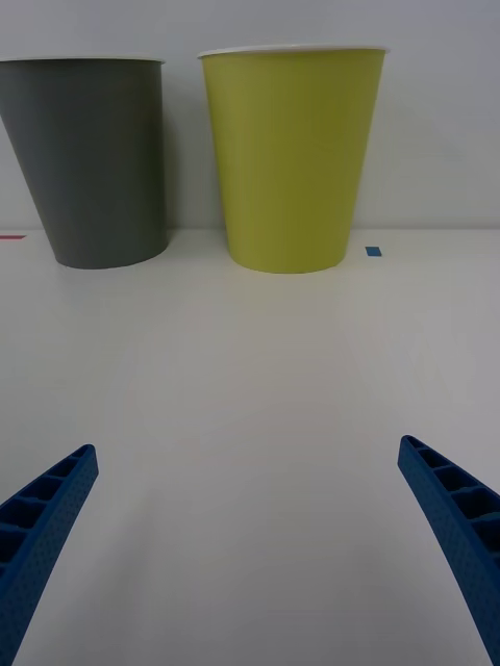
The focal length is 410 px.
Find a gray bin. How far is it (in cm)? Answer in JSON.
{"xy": [91, 153], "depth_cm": 44.7}
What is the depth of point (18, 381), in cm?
32.8
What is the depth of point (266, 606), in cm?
18.2
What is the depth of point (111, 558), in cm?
20.2
